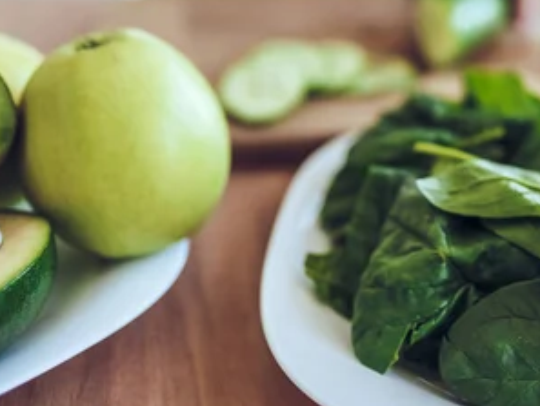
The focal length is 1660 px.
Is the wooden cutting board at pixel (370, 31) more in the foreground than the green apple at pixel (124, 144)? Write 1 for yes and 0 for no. 0
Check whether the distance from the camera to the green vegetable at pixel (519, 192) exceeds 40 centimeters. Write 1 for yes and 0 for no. 1
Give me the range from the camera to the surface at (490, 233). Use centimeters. ~58.3 centimeters.
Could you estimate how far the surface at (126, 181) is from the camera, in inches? ~23.1 inches.
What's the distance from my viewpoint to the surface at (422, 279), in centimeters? ~56.6 centimeters.
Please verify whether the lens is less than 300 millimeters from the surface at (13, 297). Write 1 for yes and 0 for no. 0
